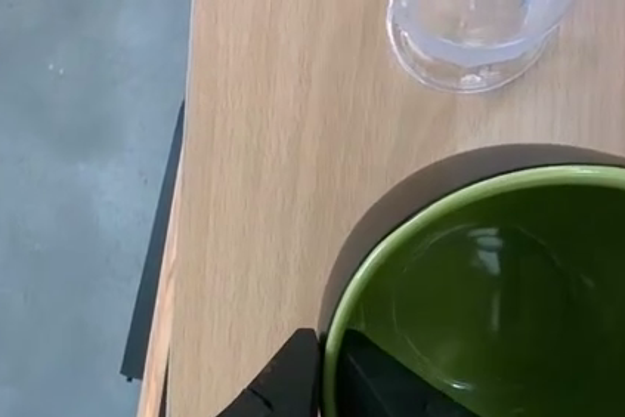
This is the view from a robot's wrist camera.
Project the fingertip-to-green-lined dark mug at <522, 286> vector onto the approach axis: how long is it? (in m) approx. 0.048 meters
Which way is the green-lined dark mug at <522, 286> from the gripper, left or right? right
